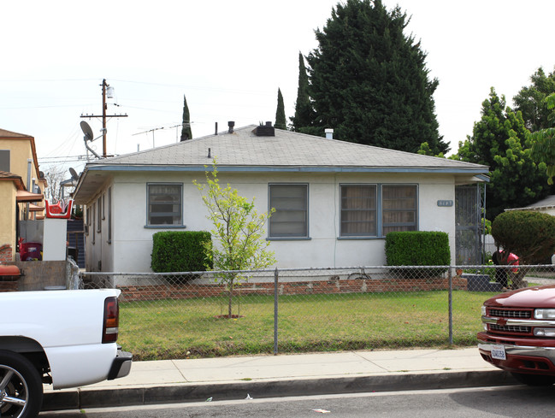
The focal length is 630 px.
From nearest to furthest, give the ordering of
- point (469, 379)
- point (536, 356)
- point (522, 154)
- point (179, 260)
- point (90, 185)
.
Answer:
point (536, 356) → point (469, 379) → point (179, 260) → point (90, 185) → point (522, 154)

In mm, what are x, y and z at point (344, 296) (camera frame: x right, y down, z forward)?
(1561, 2041, 14688)

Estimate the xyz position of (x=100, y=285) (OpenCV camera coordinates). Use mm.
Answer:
(-4069, 1749, 14430)

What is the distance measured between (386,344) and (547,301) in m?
3.23

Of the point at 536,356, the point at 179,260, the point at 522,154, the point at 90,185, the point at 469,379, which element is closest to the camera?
the point at 536,356

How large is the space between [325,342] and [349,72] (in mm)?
31277

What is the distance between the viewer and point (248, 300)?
567 inches

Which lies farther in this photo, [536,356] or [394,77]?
[394,77]

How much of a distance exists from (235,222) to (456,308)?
4.95m

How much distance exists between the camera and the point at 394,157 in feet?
57.1

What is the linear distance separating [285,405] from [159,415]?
1.39 metres

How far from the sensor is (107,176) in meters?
16.7

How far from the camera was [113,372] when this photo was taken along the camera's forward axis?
5871mm

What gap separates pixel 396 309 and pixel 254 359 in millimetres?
4572

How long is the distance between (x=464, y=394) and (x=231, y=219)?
5841mm

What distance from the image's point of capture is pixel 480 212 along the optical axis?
18.4 m

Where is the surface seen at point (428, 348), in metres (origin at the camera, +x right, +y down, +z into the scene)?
(2.28, 2.12, 9.53)

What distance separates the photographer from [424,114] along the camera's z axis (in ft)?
125

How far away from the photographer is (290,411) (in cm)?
670

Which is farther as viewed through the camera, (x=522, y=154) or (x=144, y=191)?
(x=522, y=154)

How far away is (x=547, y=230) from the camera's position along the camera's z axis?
15922 millimetres

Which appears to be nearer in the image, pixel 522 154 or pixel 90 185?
pixel 90 185

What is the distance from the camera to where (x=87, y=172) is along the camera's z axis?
15406mm
